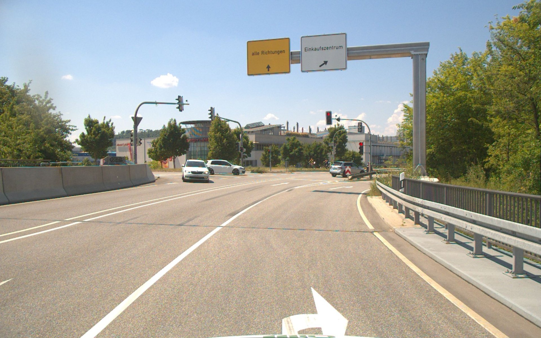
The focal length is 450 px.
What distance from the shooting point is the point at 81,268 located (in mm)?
6504

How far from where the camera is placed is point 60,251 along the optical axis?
7.85 m

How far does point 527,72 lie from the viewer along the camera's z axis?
18527mm

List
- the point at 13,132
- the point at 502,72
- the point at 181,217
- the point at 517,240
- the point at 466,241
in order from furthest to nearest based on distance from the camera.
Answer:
the point at 13,132, the point at 502,72, the point at 181,217, the point at 466,241, the point at 517,240

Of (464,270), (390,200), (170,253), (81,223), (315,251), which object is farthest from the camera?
(390,200)

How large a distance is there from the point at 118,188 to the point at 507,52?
1893 cm

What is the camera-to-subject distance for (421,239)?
9.24 meters

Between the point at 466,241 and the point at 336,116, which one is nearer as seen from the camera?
the point at 466,241

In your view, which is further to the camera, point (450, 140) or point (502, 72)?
point (450, 140)

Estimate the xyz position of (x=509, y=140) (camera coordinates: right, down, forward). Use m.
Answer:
(10.66, -1.14, 20.71)

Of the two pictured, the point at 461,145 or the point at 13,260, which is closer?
the point at 13,260

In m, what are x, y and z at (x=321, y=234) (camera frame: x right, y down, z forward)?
(1.06, 1.47, 10.34)

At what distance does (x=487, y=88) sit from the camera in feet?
69.3

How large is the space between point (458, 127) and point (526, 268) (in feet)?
72.0

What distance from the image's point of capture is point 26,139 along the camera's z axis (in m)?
25.9

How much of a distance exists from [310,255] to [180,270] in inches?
96.8

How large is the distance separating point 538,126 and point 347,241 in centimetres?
1356

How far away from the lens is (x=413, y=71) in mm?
25220

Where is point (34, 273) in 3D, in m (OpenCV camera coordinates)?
(-3.27, 1.39, 6.19)

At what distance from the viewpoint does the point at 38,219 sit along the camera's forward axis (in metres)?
11.7

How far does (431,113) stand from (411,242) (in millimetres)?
19604

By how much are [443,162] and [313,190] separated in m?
10.2

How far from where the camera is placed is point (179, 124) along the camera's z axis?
75460mm
